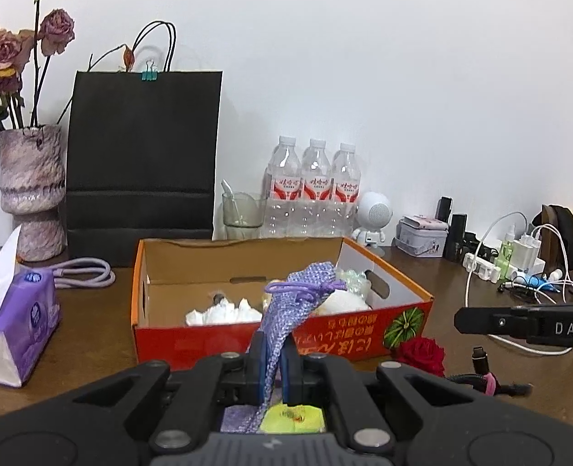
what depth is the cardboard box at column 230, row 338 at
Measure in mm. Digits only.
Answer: 282
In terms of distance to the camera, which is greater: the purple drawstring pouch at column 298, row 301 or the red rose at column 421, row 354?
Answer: red rose
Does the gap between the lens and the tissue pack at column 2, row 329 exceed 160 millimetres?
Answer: yes
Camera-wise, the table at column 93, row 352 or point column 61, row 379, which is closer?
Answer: point column 61, row 379
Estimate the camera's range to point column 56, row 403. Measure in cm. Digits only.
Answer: 5.7
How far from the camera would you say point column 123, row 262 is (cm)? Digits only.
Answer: 51.9
